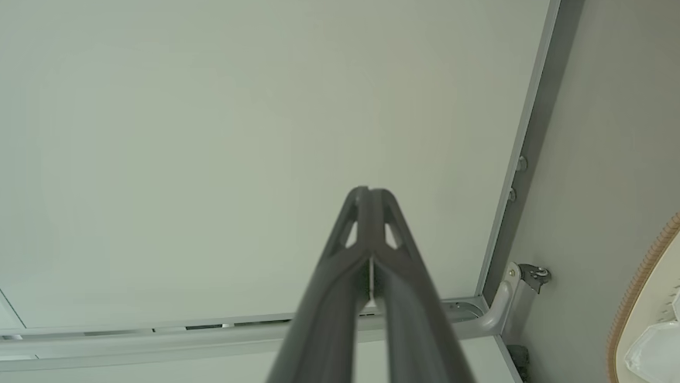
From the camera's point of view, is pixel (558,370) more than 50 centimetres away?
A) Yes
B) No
A) Yes
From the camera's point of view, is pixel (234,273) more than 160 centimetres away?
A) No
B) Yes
A) No
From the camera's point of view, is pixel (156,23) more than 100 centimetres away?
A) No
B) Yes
A) No
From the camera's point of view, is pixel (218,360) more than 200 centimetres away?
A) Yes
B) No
B) No
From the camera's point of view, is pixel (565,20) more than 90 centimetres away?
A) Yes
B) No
B) No
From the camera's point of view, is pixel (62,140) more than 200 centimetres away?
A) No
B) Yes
A) No
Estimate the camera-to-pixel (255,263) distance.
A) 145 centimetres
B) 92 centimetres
B) 92 centimetres
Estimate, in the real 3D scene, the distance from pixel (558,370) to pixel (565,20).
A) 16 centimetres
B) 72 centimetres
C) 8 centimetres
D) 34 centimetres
B) 72 centimetres
